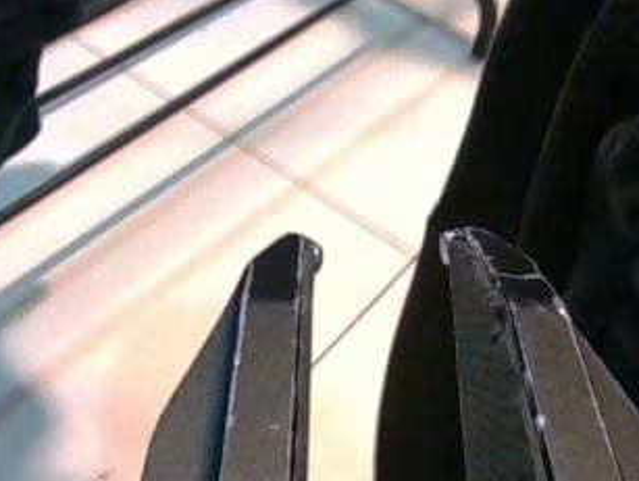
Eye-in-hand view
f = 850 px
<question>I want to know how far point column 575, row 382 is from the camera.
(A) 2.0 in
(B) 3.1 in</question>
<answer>B</answer>
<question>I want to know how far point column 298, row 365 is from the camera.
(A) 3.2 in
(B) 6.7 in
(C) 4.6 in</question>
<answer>A</answer>
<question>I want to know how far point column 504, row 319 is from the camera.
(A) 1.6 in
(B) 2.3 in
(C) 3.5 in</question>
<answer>C</answer>
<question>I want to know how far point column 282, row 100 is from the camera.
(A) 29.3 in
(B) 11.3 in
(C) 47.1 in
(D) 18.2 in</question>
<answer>C</answer>
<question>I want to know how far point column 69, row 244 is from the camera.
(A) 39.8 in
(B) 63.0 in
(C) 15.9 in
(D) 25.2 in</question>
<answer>A</answer>
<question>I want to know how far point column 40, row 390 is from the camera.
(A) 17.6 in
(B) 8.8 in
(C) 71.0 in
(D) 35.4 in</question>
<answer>D</answer>
